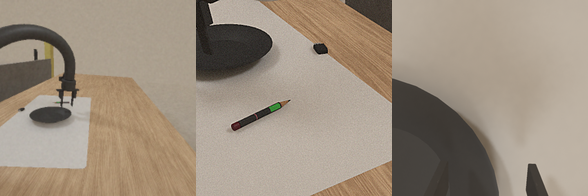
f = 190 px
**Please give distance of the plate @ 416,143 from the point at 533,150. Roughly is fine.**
4 inches

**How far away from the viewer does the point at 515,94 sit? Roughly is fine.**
6 inches

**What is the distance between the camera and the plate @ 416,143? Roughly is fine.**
6 inches

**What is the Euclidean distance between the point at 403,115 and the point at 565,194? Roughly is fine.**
6 inches

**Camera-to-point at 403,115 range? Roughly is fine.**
6 inches

